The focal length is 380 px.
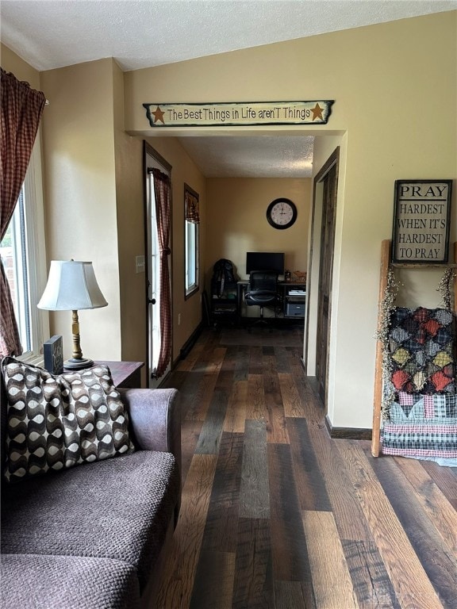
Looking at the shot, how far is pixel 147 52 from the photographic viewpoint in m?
2.28

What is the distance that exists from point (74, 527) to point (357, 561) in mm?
1184

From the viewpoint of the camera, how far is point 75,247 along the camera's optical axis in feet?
7.97

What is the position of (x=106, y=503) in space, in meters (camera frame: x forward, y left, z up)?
(1.26, 0.40, -0.66)

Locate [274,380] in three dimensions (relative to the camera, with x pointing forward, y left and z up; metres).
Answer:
(3.81, -0.46, -0.76)

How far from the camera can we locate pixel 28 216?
7.40ft

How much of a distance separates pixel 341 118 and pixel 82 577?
8.46 ft

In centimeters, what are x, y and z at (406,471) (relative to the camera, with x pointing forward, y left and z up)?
(228, -107, -100)

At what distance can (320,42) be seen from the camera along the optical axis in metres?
2.34

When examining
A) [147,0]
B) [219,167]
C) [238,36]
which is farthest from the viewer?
[219,167]

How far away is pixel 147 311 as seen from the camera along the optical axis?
3139mm

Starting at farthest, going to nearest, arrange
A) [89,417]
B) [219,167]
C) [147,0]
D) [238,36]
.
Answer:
1. [219,167]
2. [238,36]
3. [147,0]
4. [89,417]

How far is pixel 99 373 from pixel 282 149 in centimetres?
366

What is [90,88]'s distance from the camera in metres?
2.31

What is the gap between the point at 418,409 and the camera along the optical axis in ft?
7.90

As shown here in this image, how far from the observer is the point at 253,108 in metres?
2.40

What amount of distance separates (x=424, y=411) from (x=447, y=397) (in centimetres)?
16

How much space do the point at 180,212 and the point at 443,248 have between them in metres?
2.80

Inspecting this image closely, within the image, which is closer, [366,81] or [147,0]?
[147,0]

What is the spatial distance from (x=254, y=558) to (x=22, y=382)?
1201mm

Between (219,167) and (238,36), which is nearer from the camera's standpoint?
(238,36)

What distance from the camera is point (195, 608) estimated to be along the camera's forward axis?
1.40m

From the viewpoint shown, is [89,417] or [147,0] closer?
[89,417]
